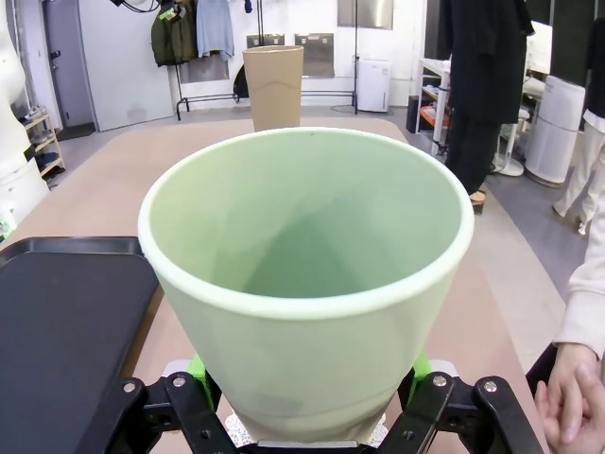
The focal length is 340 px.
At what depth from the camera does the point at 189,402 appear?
0.277 feet

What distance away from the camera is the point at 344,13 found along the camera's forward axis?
3124mm

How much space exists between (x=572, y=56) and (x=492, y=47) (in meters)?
3.218

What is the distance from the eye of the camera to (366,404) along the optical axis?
3.25 inches

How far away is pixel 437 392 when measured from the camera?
88 millimetres

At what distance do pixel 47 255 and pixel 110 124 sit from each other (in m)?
4.183

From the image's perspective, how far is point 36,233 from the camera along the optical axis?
0.359 m

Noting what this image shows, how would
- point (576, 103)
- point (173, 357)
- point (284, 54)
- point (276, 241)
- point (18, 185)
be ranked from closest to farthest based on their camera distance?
point (276, 241)
point (173, 357)
point (284, 54)
point (18, 185)
point (576, 103)

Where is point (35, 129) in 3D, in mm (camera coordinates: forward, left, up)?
(2466, 2625, 1041)

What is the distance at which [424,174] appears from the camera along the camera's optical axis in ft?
0.303

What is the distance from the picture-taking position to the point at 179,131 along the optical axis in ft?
2.065

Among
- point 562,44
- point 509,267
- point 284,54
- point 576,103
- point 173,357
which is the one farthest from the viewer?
point 562,44

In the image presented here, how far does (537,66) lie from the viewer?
201.8cm

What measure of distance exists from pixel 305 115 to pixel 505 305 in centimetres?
274.7

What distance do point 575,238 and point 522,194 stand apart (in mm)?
555

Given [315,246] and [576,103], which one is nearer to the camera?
[315,246]

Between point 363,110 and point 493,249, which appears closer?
point 493,249

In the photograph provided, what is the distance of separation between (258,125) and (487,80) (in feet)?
4.981

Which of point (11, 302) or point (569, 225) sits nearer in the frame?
point (11, 302)

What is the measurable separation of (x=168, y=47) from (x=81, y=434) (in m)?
3.821

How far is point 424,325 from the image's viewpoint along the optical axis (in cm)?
6.9

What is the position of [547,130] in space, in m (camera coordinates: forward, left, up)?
(2.049, -1.838, 0.798)

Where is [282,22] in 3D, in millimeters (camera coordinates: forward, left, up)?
(3164, 249, 2290)
